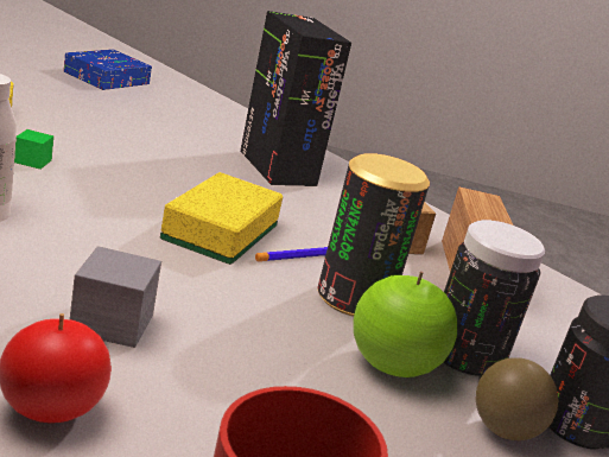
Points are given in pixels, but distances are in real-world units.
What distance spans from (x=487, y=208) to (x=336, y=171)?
0.769ft

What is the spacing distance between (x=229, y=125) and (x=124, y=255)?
47.3 cm

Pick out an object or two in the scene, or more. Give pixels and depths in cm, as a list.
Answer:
- ball [516, 399]: 53.6 cm
- block [115, 294]: 56.1 cm
- pencil [291, 254]: 74.3 cm

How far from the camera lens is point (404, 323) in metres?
0.571

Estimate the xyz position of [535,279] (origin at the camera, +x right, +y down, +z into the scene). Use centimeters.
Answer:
(17.2, 3.8, 60.3)

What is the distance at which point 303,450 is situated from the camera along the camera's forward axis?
40.9cm

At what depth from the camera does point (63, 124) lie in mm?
923

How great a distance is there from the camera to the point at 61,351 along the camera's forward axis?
46.8 centimetres

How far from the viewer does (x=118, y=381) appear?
540 mm

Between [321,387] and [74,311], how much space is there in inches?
6.86

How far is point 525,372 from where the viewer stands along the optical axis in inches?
21.44

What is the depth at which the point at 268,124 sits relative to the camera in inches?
35.32

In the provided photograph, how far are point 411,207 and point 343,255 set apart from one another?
0.221 ft

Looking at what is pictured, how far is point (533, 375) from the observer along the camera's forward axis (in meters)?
0.543

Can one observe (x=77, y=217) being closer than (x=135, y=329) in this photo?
No

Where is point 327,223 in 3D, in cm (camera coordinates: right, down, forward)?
(2.3, -0.5, 83.5)
